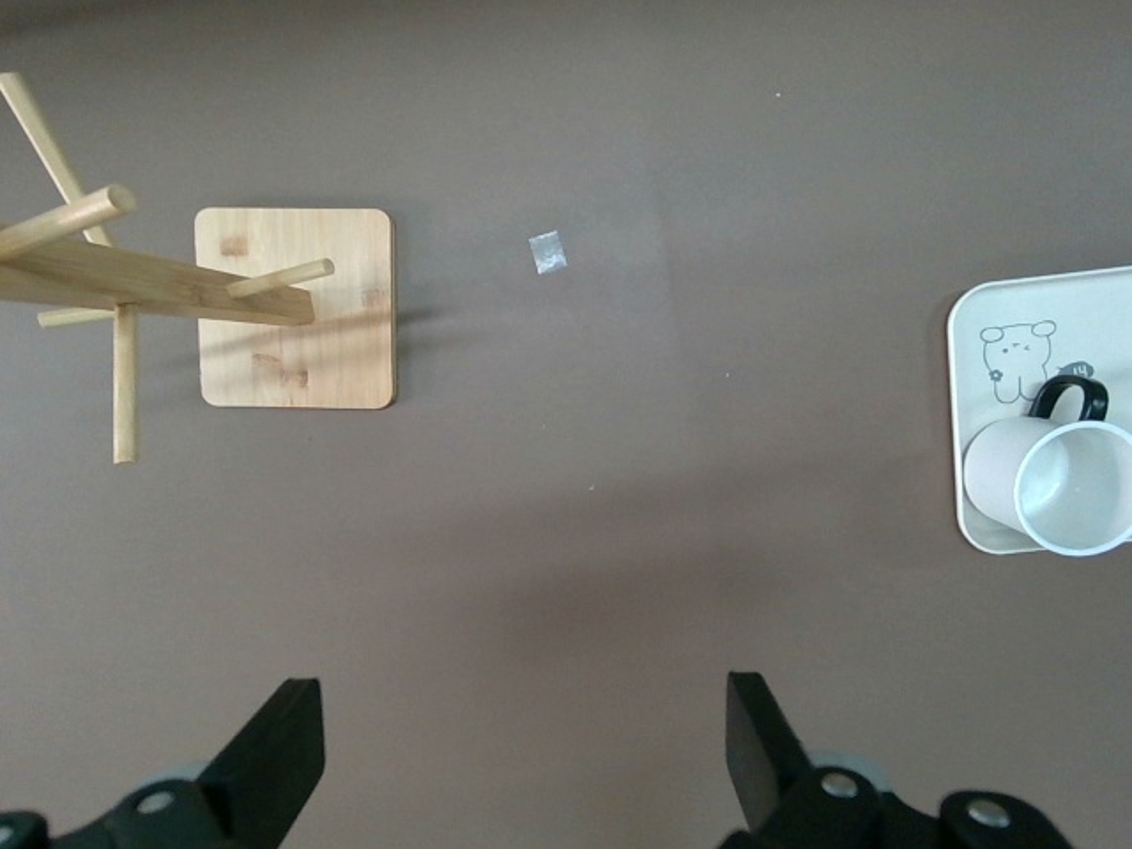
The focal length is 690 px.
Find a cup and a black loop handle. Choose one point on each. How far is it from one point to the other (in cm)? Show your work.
Cup: at (1047, 478), depth ≈ 55.3 cm
Black loop handle: at (1093, 407), depth ≈ 48.0 cm
Difference across the image ≈ 5.8 cm
Depth difference = 55.3 - 48.0 = 7.3 cm
Straight-line distance = sqrt(difference across the image^2 + depth difference^2) = sqrt(5.8^2 + 7.3^2) = 9.3 cm
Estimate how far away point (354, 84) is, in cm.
54.1
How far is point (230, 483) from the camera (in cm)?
58.0
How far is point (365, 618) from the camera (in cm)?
58.8
